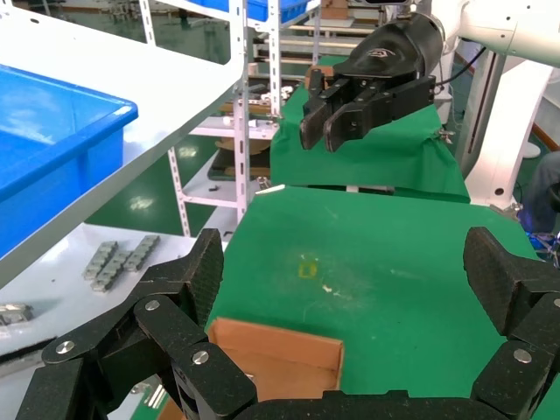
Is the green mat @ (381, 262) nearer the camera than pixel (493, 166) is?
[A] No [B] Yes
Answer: B
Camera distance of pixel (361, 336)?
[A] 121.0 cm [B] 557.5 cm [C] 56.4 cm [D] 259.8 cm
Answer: C
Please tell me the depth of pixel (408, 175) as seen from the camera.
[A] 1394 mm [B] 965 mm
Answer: A
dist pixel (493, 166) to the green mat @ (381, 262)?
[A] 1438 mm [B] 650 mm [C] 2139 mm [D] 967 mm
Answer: A
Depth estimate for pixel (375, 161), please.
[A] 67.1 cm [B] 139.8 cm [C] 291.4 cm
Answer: B
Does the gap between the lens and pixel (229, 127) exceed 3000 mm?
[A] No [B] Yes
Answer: A
